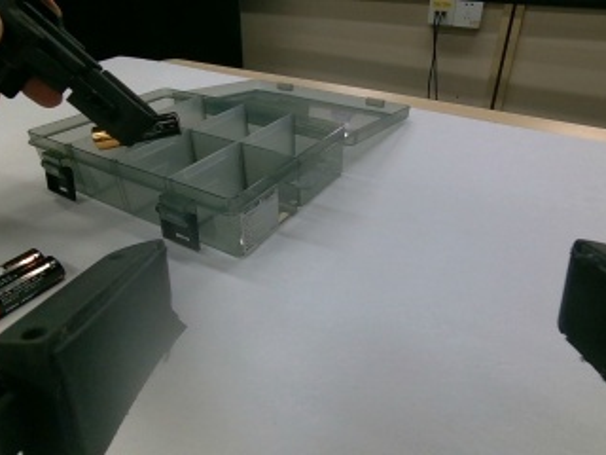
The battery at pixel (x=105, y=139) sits 25 centimetres from the camera.
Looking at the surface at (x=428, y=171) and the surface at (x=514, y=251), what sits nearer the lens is the surface at (x=514, y=251).
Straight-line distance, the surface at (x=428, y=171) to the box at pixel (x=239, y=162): 15 centimetres.
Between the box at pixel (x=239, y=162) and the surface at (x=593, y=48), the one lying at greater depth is the surface at (x=593, y=48).
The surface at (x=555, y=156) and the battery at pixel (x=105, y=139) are 35 centimetres apart.
